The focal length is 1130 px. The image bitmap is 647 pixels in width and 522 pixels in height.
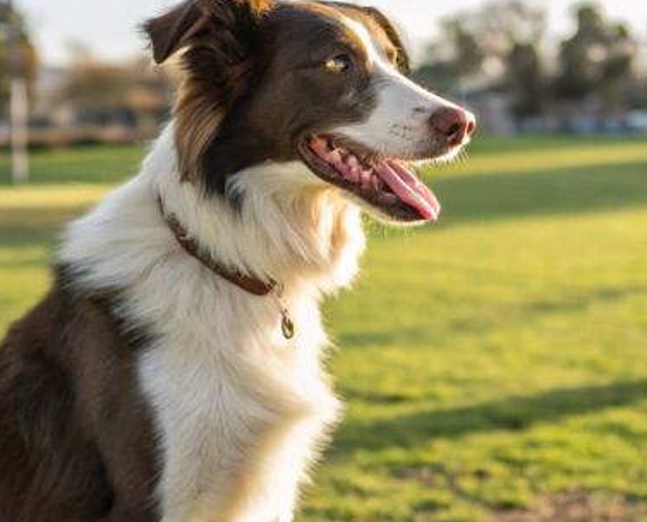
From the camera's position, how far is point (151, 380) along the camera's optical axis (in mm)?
3350

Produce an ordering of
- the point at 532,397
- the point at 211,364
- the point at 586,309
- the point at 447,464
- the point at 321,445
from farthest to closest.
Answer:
the point at 586,309, the point at 532,397, the point at 447,464, the point at 321,445, the point at 211,364

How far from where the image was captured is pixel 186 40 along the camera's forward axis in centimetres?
356

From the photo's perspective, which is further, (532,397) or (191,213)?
(532,397)

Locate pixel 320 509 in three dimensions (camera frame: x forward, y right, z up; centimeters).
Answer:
(608, -2, -133)

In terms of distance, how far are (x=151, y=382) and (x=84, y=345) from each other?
0.29 meters

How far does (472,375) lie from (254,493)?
5.69m

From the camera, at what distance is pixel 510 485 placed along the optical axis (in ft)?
20.7

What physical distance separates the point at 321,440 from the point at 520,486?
8.92 feet

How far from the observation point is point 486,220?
73.9ft

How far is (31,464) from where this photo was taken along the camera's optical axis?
358 cm

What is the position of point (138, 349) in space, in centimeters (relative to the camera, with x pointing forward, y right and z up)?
(340, -53, -26)

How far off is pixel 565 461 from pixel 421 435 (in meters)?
1.07

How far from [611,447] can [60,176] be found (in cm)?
3703

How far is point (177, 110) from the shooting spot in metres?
3.76

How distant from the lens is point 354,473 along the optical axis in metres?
6.68

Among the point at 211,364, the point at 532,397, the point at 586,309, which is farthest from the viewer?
the point at 586,309

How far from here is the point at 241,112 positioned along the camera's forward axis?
3.68 meters

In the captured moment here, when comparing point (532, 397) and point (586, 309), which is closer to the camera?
point (532, 397)

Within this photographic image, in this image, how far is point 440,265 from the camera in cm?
1590

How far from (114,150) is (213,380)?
209 ft

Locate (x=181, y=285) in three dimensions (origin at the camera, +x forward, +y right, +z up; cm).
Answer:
(348, -42, -8)

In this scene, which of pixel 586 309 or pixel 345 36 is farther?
pixel 586 309
